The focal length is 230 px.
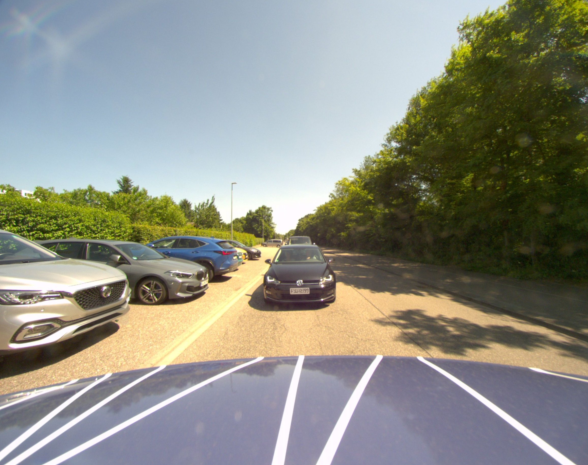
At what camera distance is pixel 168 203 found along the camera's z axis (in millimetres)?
17660

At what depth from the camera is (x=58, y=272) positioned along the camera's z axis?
377 cm

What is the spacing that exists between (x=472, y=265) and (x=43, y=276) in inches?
615

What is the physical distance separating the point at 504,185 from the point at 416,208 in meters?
11.6

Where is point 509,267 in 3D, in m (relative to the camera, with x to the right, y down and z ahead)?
(9.52, 1.56, 9.79)

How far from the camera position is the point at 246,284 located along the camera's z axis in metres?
8.97

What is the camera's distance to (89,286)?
130 inches

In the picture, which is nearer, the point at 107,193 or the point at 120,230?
the point at 120,230

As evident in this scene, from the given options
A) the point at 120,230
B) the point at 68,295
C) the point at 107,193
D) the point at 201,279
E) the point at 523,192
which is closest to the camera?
the point at 68,295

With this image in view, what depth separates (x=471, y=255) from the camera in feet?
46.4

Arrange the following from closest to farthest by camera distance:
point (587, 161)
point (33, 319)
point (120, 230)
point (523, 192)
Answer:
point (33, 319), point (587, 161), point (523, 192), point (120, 230)

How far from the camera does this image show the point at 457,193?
54.0 feet

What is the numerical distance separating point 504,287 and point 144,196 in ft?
63.2

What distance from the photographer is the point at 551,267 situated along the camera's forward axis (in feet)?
30.4

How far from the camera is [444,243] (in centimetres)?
1694

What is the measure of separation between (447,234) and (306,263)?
44.3ft

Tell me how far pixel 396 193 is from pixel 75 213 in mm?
20614

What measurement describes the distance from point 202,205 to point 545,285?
3015 cm

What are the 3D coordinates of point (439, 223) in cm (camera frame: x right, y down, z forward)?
(1187, -72, 1837)

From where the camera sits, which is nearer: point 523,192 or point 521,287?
point 521,287

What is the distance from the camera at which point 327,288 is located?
17.1 ft

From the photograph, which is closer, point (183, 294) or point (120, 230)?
point (183, 294)

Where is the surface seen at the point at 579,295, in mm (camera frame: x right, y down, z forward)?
(9021, 1980, 6870)
